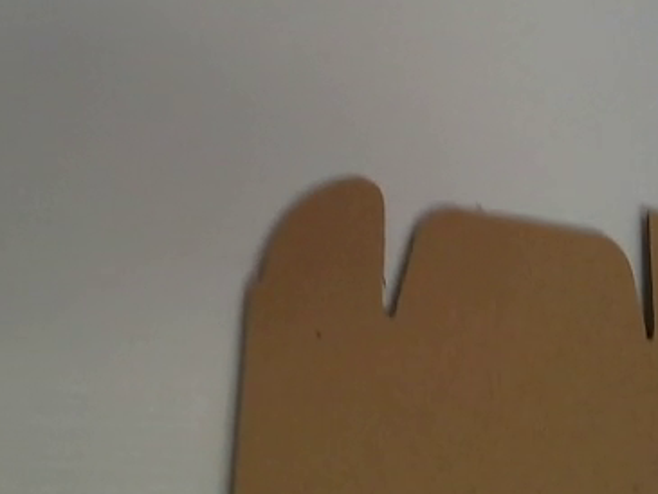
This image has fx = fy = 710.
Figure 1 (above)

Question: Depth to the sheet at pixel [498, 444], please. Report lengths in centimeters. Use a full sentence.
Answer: The camera is separated from the sheet at pixel [498, 444] by 20.3 centimeters.

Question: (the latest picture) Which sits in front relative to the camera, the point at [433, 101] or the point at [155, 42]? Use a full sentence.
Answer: Of the two, the point at [433, 101] and the point at [155, 42], the one nearest the camera is the point at [155, 42].

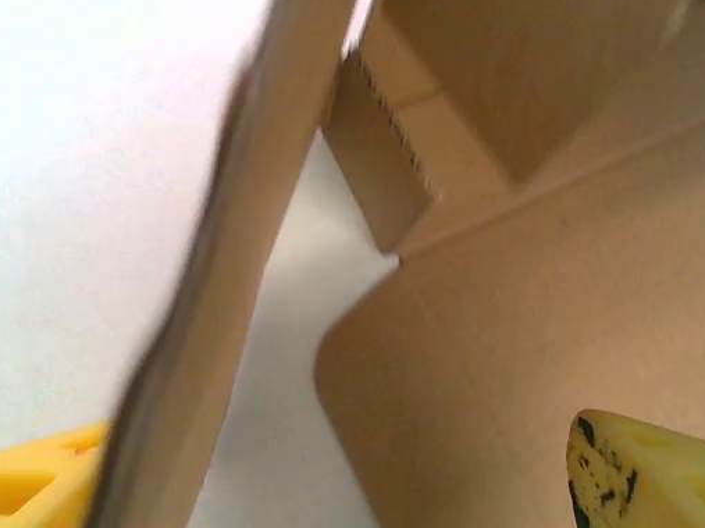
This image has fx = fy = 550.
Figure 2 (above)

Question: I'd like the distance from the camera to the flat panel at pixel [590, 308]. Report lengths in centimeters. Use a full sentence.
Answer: The flat panel at pixel [590, 308] lies at roughly 14.0 centimeters from the camera.

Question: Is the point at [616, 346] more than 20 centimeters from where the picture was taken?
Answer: no

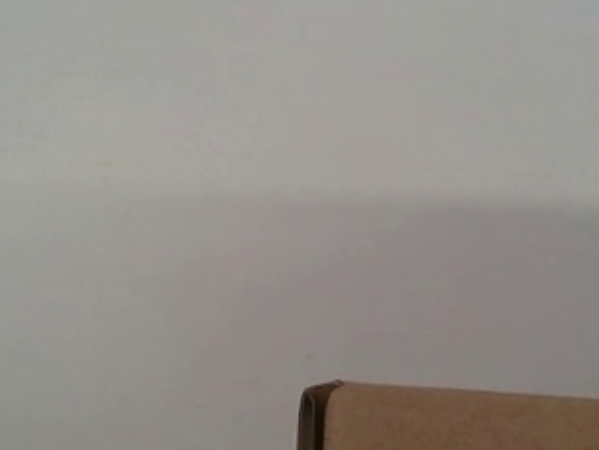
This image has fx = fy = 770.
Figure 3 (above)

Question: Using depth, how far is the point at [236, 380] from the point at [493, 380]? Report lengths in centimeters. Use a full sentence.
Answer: From the point at [236, 380] to the point at [493, 380] it is 6.5 centimeters.

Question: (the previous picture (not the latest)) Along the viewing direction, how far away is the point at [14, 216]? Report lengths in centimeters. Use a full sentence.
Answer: The point at [14, 216] has a depth from the camera of 11.9 centimeters.

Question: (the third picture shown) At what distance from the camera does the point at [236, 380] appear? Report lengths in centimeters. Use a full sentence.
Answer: The photo places the point at [236, 380] at a depth of 19.0 centimeters.

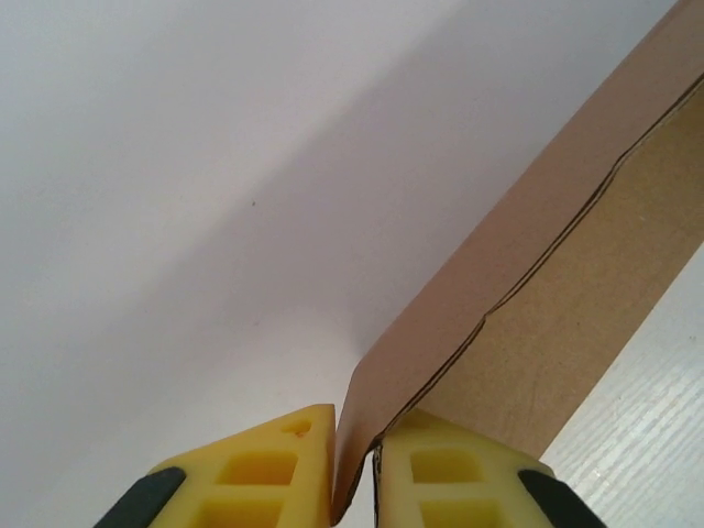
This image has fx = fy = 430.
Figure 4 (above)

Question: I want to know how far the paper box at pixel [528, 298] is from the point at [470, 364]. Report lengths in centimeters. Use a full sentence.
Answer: The distance separating the paper box at pixel [528, 298] and the point at [470, 364] is roughly 4.1 centimeters.

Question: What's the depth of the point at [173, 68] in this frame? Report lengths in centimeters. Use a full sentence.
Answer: In this image, the depth of the point at [173, 68] is roughly 24.1 centimeters.

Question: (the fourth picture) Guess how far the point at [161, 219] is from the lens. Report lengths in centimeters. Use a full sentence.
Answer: As far as I can tell, the point at [161, 219] is 22.8 centimeters from the camera.

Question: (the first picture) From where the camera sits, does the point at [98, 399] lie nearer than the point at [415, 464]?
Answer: yes

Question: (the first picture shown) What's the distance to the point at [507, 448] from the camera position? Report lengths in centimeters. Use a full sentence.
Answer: The depth at the point at [507, 448] is 20.4 centimeters.

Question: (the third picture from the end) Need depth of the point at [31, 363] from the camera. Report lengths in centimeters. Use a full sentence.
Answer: Relative to the camera, the point at [31, 363] sits at a depth of 11.2 centimeters.

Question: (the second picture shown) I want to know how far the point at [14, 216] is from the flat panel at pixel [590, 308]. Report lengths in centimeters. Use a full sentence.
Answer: Measured in 3D, the distance from the point at [14, 216] to the flat panel at pixel [590, 308] is 13.8 centimeters.

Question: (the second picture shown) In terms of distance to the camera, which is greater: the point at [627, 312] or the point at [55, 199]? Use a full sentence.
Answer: Depth comparison of the point at [627, 312] and the point at [55, 199]: the farther is the point at [627, 312].

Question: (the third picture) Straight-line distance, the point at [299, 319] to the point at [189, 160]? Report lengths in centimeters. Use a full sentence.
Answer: The Euclidean distance from the point at [299, 319] to the point at [189, 160] measures 5.8 centimeters.

